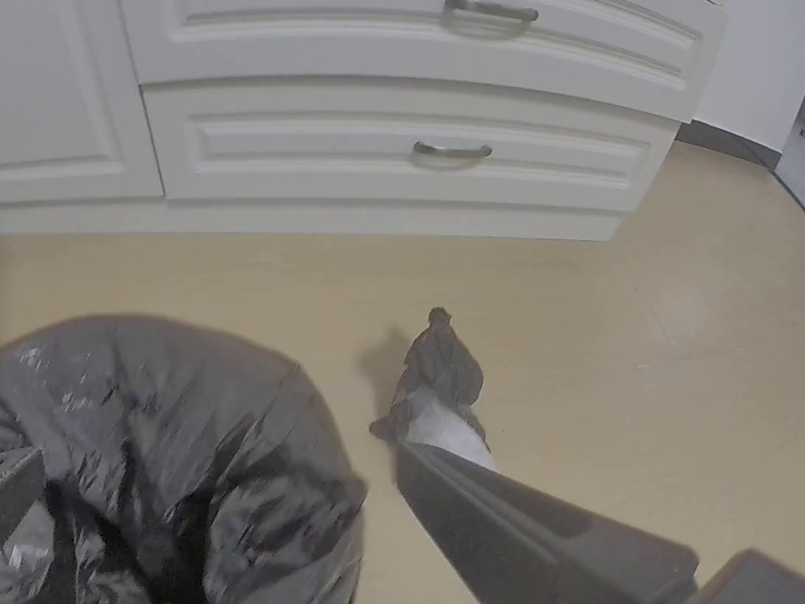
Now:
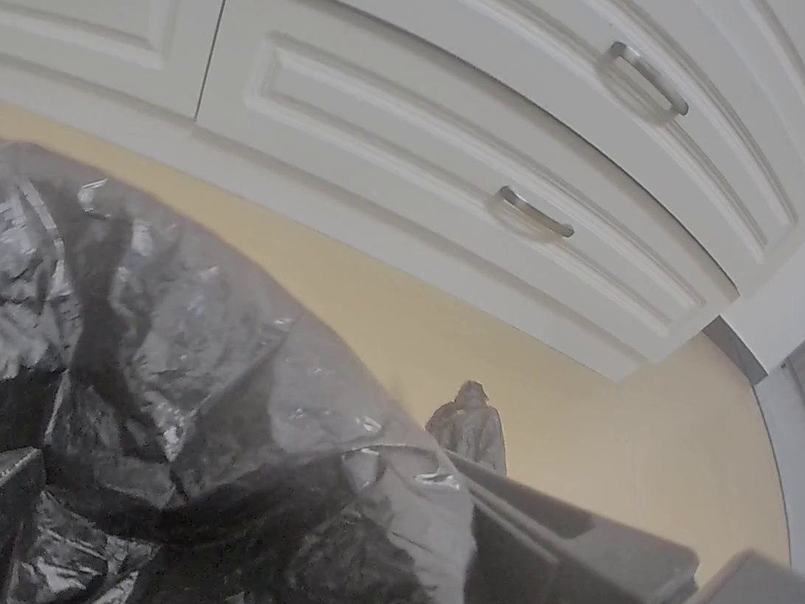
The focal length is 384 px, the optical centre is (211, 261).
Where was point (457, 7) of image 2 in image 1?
[310, 40]
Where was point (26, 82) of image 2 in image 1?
[25, 215]
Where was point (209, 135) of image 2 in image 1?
[180, 201]
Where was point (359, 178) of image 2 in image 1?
[303, 186]
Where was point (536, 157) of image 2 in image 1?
[428, 111]
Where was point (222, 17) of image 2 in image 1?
[149, 119]
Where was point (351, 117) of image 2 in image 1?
[274, 148]
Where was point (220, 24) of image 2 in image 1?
[150, 124]
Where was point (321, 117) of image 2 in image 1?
[253, 157]
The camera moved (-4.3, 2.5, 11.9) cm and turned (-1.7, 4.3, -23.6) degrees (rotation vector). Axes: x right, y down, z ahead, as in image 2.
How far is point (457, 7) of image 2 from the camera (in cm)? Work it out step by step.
Match in image 1: (310, 40)
Lens distortion: too large to triangulate
Depth by eye ≈ 25.8 cm
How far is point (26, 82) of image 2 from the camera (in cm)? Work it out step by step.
Match in image 1: (25, 215)
Lens distortion: too large to triangulate
Depth by eye ≈ 50.1 cm
